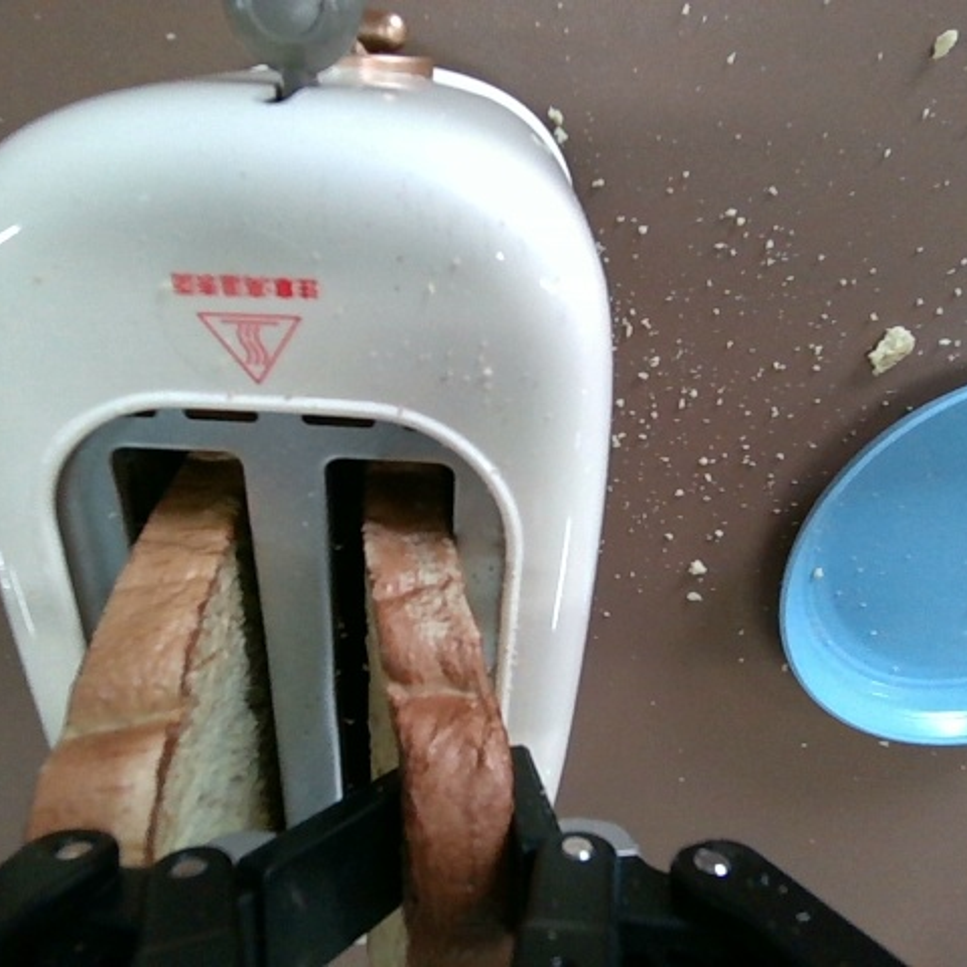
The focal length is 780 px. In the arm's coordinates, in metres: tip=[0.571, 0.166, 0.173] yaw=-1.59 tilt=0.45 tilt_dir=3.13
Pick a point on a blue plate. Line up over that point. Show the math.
Blue plate: pixel (965, 603)
Going straight down, the gripper lands at: (476, 422)
Gap right in the picture ~ 0.225 m
Gap up in the picture ~ -0.097 m
Picture right, in the arm's axes = (cos(yaw), sin(yaw)) = (cos(-1.59), sin(-1.59)) = (-0.019, -1.000)
Picture up, in the arm's axes = (-sin(yaw), cos(yaw)) = (1.000, -0.019)
Move = gap right * picture right + gap up * picture up = 0.225 * (-0.019, -1.000) + (-0.097) * (1.000, -0.019) = (-0.101, -0.223) m
New position = tip + move = (0.571, 0.166) + (-0.101, -0.223) = (0.470, -0.057) m
Distance to move = sqrt((-0.101)**2 + (-0.223)**2) = 0.245 m
Lined up before moving (within 0.02 m)? 0.245 >= 0.02, so no
